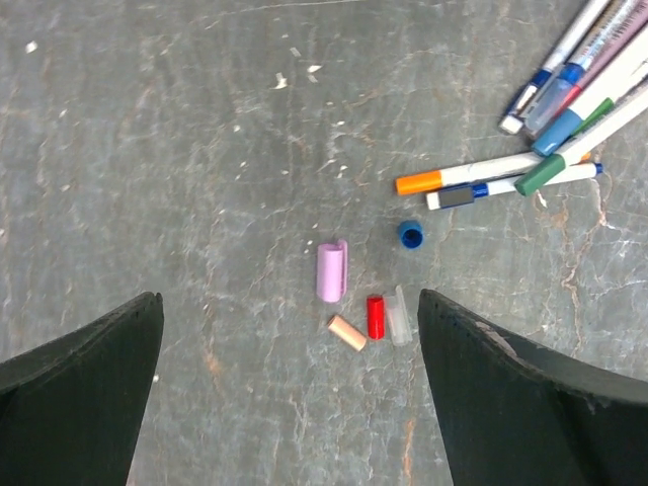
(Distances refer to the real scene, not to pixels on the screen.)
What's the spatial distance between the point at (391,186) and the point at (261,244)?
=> roughly 10.6 cm
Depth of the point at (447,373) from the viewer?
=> roughly 12.2 cm
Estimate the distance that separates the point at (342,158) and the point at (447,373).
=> roughly 21.9 cm
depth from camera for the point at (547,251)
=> roughly 31.5 cm
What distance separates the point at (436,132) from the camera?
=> roughly 30.7 cm
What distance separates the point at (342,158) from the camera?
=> roughly 31.8 cm
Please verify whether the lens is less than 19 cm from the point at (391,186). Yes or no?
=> no
